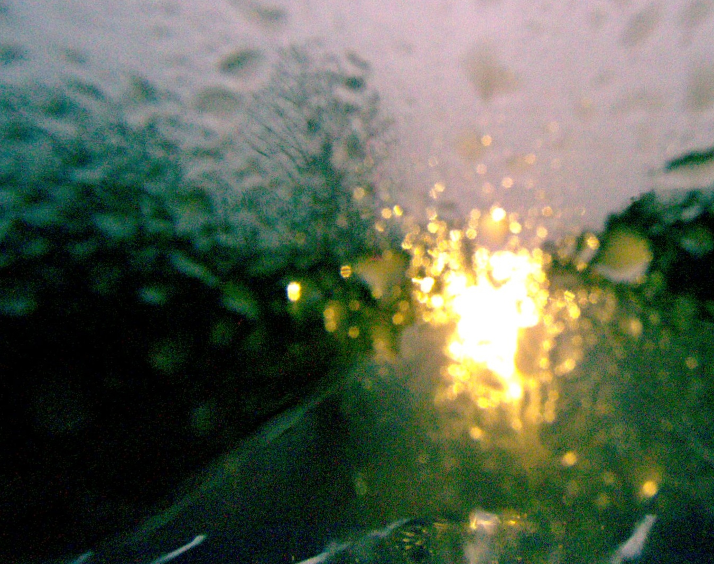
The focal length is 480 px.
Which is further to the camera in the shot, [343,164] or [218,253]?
[218,253]

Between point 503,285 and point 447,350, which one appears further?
point 503,285

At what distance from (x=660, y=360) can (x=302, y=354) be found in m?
7.87

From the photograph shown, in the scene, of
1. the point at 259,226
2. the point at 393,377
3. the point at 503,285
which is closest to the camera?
the point at 393,377

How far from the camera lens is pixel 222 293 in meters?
35.0

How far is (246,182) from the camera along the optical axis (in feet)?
249

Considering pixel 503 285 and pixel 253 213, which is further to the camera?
pixel 253 213

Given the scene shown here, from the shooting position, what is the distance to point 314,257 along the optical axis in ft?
91.7

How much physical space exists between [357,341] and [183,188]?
65651mm

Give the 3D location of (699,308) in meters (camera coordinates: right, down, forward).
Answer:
(13.50, 1.10, 16.39)

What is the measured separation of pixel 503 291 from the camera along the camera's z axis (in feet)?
73.7

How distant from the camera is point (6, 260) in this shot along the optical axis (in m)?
52.1

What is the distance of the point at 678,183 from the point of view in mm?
26421

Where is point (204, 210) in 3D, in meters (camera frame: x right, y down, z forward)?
(-19.03, -9.57, 72.17)

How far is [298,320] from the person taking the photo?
16289 mm

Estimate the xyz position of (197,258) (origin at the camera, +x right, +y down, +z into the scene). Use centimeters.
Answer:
(-2025, -324, 7399)

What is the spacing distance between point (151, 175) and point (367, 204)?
2117 centimetres

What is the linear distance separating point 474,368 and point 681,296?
17.0 meters

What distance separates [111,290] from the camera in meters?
46.9

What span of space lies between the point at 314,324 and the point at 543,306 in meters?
9.55

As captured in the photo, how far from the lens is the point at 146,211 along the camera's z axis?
5020 centimetres

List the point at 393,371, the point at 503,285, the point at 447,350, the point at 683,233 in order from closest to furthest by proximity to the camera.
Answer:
the point at 393,371
the point at 447,350
the point at 503,285
the point at 683,233

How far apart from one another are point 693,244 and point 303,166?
71.8 feet
